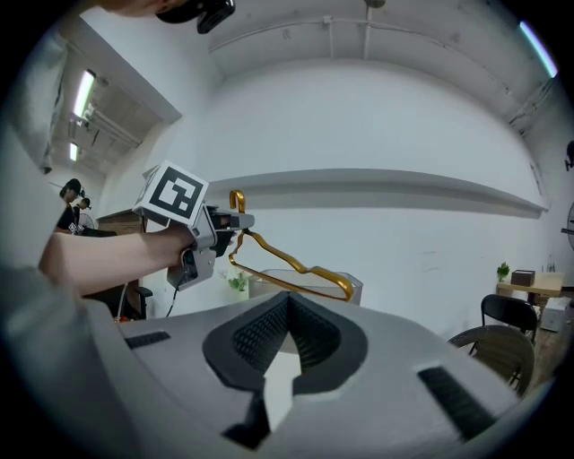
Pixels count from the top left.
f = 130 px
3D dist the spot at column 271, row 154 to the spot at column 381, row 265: 85.8 centimeters.
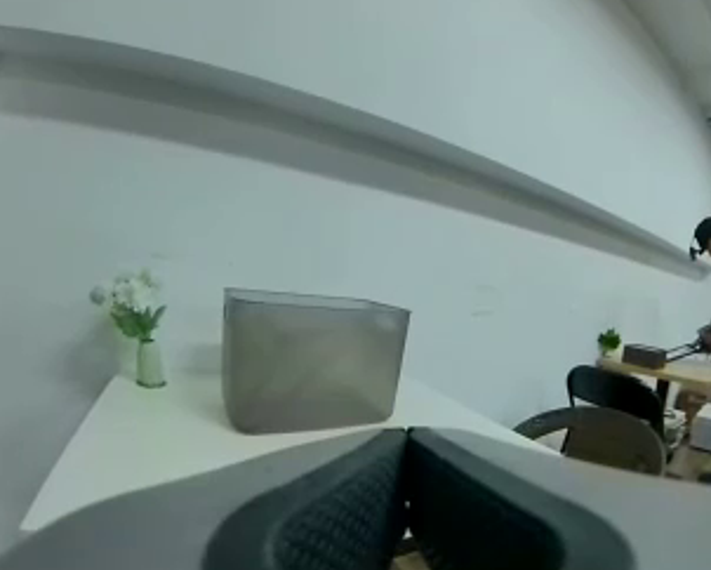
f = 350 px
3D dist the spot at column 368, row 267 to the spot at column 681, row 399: 310.1 centimeters.
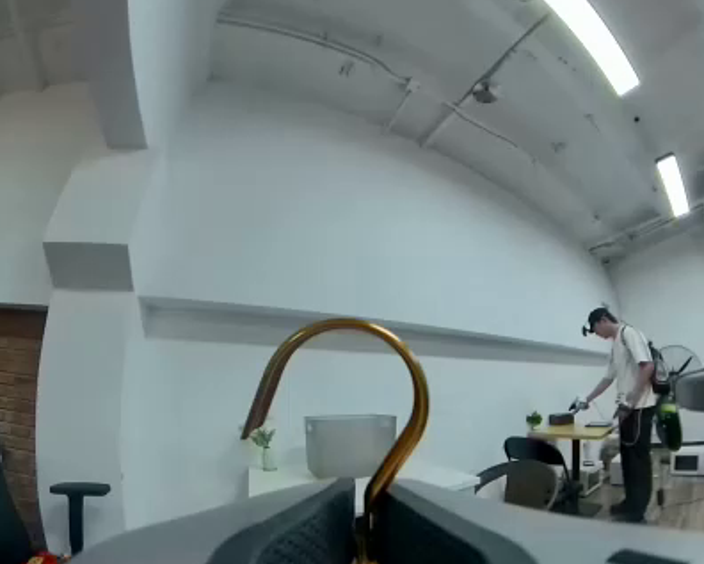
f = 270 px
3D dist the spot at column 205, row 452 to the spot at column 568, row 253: 401.9 centimeters.
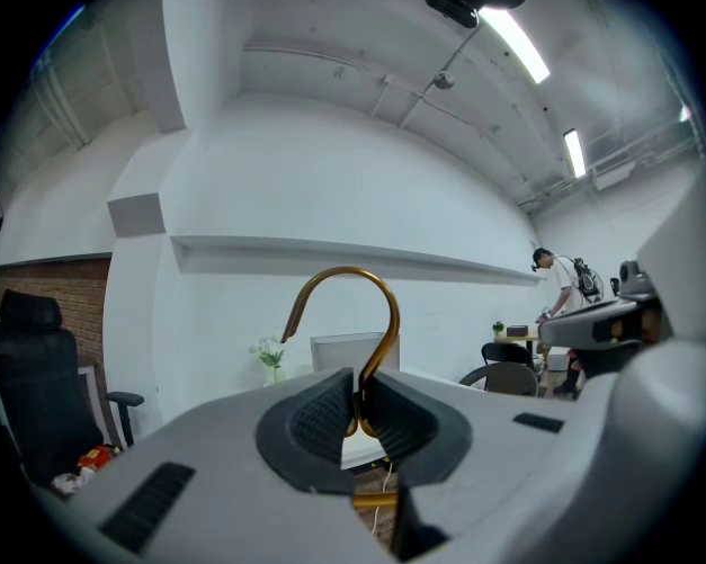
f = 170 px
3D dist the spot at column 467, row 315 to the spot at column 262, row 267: 166.4 centimeters.
